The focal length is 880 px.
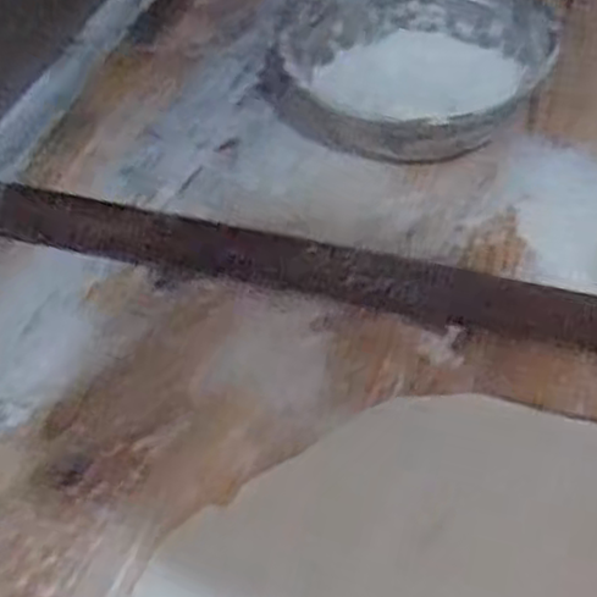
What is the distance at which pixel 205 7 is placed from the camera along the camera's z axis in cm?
77.7

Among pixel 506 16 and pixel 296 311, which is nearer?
pixel 296 311

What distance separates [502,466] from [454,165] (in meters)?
0.24

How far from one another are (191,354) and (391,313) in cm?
12.4

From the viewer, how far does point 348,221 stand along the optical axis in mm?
606

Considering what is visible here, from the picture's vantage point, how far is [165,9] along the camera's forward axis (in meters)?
0.77

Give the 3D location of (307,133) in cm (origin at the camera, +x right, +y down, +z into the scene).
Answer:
(0.8, -12.3, 66.0)

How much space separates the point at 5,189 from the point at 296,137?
204mm

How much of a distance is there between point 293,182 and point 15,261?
194mm

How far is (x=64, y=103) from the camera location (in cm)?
69.1

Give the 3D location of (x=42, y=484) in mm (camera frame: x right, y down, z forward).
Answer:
(-138, 101, 495)

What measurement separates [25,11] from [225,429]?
430mm

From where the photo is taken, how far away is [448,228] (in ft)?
1.94

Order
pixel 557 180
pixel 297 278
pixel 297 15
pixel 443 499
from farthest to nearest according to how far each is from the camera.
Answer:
pixel 297 15 → pixel 557 180 → pixel 297 278 → pixel 443 499

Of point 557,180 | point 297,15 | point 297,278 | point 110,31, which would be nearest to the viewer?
point 297,278

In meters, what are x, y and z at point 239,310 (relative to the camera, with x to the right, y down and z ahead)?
(-0.035, 0.008, 0.554)

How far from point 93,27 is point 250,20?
5.05 inches

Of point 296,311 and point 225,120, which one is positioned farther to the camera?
point 225,120

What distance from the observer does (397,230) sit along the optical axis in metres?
0.60

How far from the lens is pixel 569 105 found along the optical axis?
67.2cm

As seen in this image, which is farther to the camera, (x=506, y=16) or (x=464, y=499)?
(x=506, y=16)

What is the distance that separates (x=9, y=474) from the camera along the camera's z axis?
0.50 meters

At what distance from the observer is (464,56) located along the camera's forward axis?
0.69 meters
